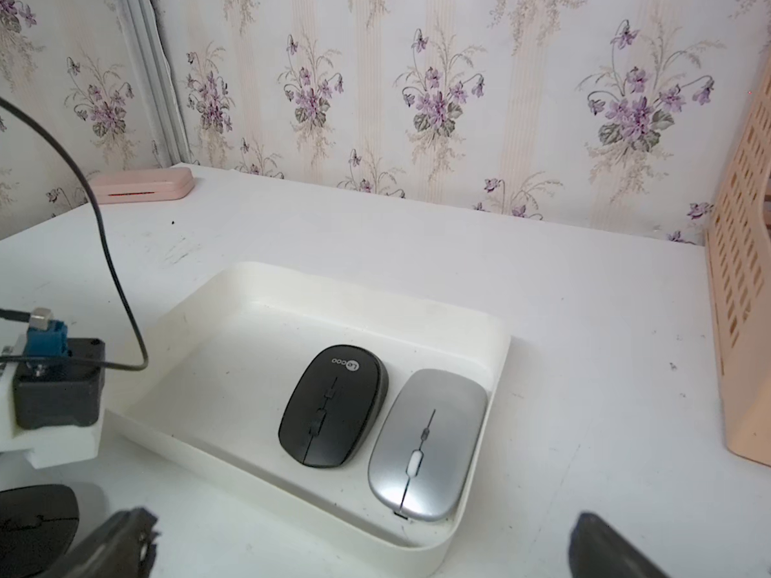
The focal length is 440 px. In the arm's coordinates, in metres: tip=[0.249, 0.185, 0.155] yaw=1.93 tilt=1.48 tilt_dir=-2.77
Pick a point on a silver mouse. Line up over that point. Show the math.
Silver mouse: at (429, 433)
Spot straight below the gripper: below the image
Error right in the image ≈ 0.041 m
Error up in the image ≈ 0.135 m
Image right, in the arm's axes = (cos(yaw), sin(yaw)) = (cos(1.93), sin(1.93)) = (-0.352, 0.936)
Image up, in the arm's axes = (-sin(yaw), cos(yaw)) = (-0.936, -0.352)
Move = error right * image right + error up * image up = 0.041 * (-0.352, 0.936) + 0.135 * (-0.936, -0.352) = (-0.141, -0.009) m
Target = tip + move = (0.249, 0.185) + (-0.141, -0.009) = (0.108, 0.176) m
Distance to move = sqrt((-0.141)^2 + (-0.009)^2) = 0.141 m
Lined up before moving (within 0.02 m)? 0.141 >= 0.02, so no
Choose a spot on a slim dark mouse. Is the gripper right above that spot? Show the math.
Slim dark mouse: at (335, 404)
Spot straight below the gripper: below the image
Error right in the image ≈ -0.019 m
Error up in the image ≈ 0.157 m
Image right, in the arm's axes = (cos(yaw), sin(yaw)) = (cos(1.93), sin(1.93)) = (-0.352, 0.936)
Image up, in the arm's axes = (-sin(yaw), cos(yaw)) = (-0.936, -0.352)
Move = error right * image right + error up * image up = -0.019 * (-0.352, 0.936) + 0.157 * (-0.936, -0.352) = (-0.140, -0.073) m
Target = tip + move = (0.249, 0.185) + (-0.140, -0.073) = (0.109, 0.112) m
Distance to move = sqrt((-0.140)^2 + (-0.073)^2) = 0.158 m
Lined up (within 0.02 m)? 0.158 >= 0.02, so no
